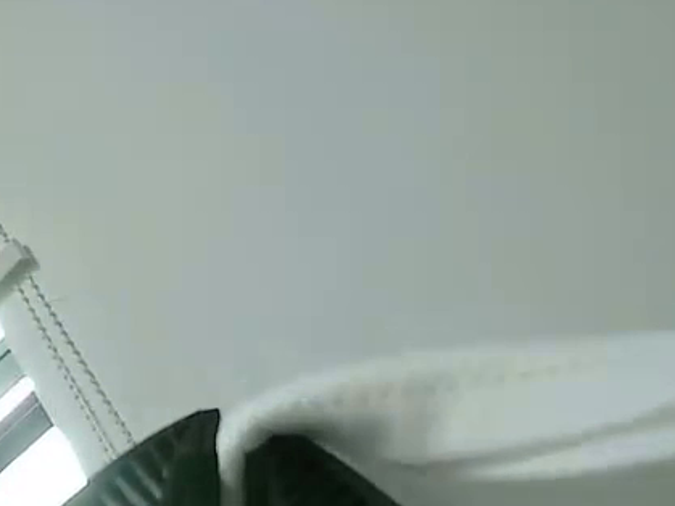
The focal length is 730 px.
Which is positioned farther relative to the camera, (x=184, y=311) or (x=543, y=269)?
(x=184, y=311)

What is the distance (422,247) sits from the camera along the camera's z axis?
670 mm

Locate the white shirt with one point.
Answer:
(529,403)

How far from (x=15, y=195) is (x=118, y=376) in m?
0.266

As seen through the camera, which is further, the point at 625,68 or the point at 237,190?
the point at 237,190

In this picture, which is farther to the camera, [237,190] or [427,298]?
[237,190]

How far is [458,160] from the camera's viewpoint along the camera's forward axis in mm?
677

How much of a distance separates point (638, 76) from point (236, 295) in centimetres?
40.3

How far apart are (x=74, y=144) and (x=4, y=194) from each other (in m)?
0.114

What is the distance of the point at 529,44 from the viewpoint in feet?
2.212

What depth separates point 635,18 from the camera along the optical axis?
647 mm

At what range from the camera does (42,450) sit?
110.7 cm

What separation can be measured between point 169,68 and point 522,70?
1.221ft

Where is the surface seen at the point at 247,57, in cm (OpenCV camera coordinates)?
(-9.5, -20.4, 77.2)

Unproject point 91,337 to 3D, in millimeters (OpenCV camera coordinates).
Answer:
(-269, 92, 771)

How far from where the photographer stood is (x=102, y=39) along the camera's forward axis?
84.0 centimetres

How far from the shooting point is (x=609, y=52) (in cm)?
65.0

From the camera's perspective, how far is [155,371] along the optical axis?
738 millimetres
